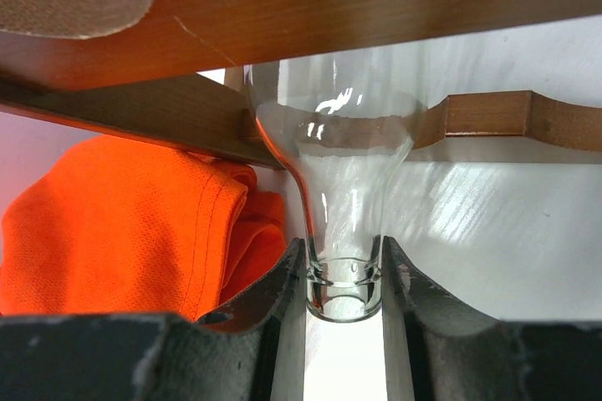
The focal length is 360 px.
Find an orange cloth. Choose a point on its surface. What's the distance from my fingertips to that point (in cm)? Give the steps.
Where the fingertips would meet: pixel (347, 246), depth: about 14.9 cm
Orange cloth: pixel (143, 231), depth: about 15.1 cm
Ahead = object depth - fingertip depth = 15.1 - 14.9 = 0.2 cm
Right of the fingertips: about -8.6 cm
Down from the fingertips: about -0.6 cm
Straight-line distance = sqrt(ahead^2 + right^2 + down^2) = sqrt(0.2^2 + (-8.6)^2 + (-0.6)^2) = 8.6 cm
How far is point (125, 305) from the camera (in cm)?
14.9
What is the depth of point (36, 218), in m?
0.19
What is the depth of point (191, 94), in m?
0.14
